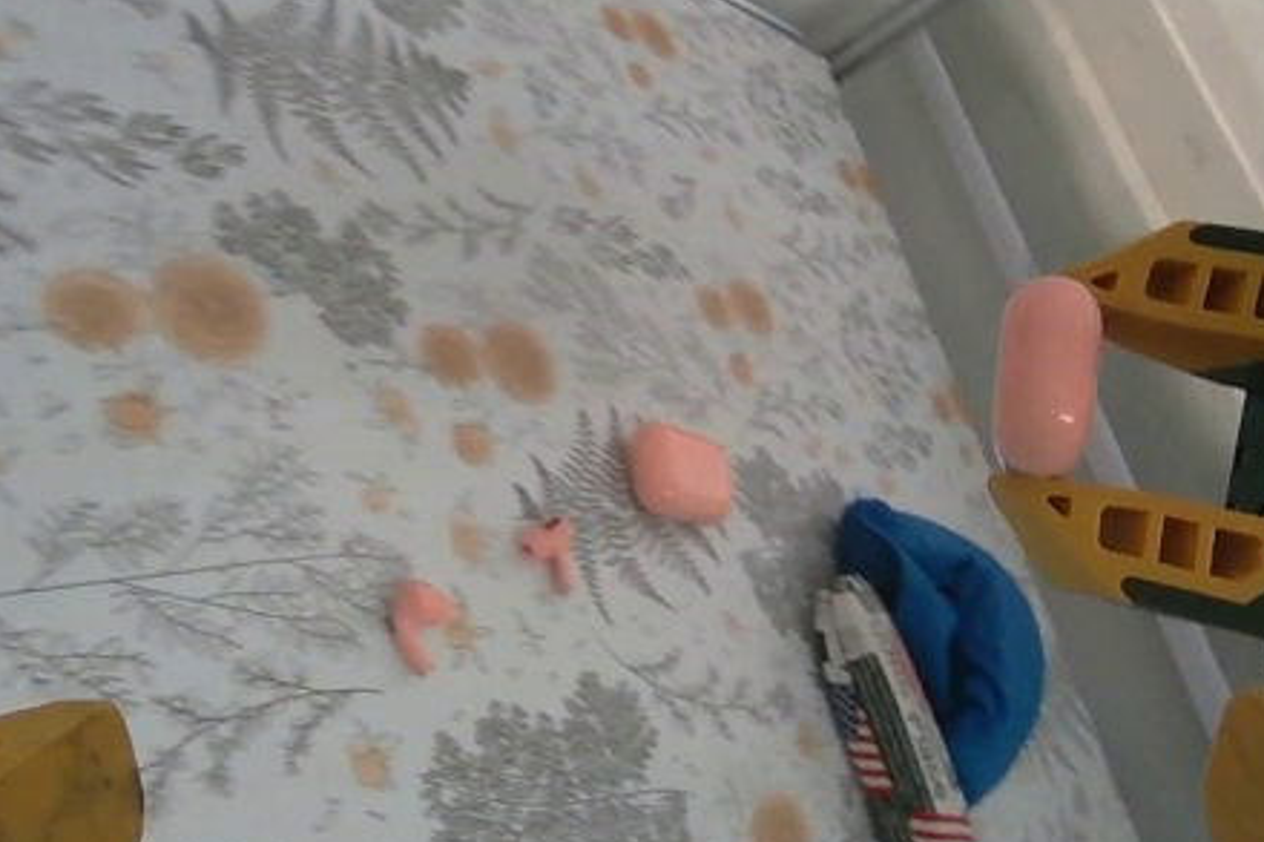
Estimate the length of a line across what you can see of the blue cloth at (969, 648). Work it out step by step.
Actual size: about 14.9 cm
Edges: (889, 506), (1023, 744)
Size in the image = sqrt((1023 - 889)^2 + (744 - 506)^2) = 273 px
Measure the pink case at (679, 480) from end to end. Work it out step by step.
Actual size: about 4.2 cm
Edges: (679, 429), (679, 521)
Size in the image = 521 - 429 = 92 px
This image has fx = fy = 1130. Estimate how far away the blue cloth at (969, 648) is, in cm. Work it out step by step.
Depth = focal length * actual size / size in the image = 1130 * 14.9 / 273 = 61.7 cm
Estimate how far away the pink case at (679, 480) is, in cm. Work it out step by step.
Depth = focal length * actual size / size in the image = 1130 * 4.2 / 92 = 51.6 cm
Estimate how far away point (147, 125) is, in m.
0.410
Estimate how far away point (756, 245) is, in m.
0.727
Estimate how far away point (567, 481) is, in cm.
49.1
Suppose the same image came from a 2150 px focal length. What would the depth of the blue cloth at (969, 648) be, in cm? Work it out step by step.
Depth = focal length * actual size / size in the image = 2150 * 14.9 / 273 = 117.3 cm
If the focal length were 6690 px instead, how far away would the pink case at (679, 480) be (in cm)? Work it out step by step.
Depth = focal length * actual size / size in the image = 6690 * 4.2 / 92 = 305.4 cm
